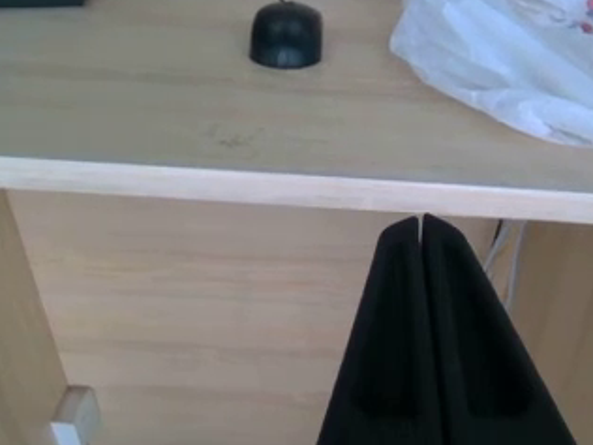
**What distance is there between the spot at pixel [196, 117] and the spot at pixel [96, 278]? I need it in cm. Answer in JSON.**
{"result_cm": 70.9}

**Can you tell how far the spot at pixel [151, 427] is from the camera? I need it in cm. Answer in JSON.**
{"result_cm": 118.9}

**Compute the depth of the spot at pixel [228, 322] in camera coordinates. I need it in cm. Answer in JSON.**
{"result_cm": 102.1}

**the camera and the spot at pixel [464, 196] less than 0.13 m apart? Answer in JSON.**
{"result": false}

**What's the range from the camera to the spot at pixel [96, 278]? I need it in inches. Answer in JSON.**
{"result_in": 39.1}

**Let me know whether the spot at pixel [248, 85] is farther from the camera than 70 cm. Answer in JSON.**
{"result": false}

